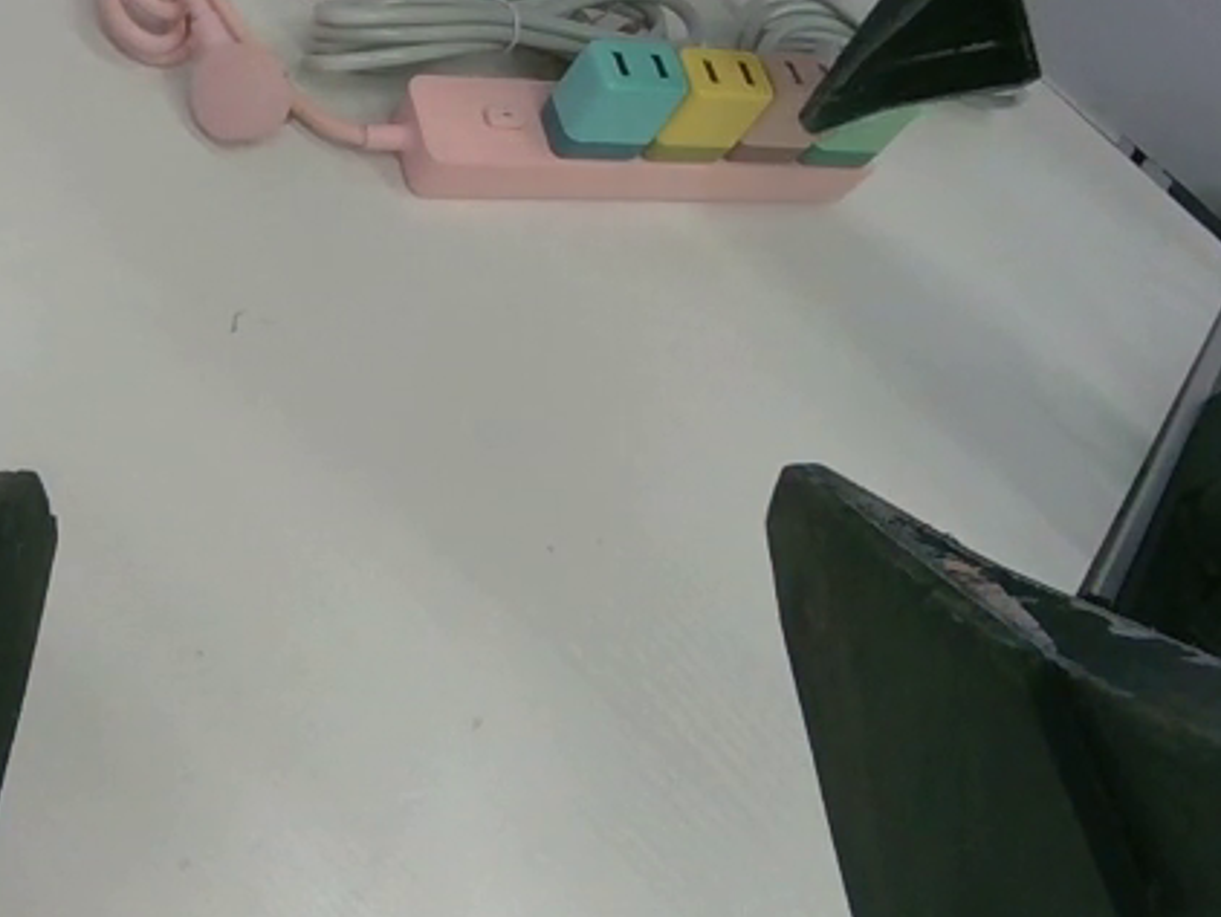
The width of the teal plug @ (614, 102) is 5.6 cm.
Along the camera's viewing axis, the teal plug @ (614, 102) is 47.9 cm out.
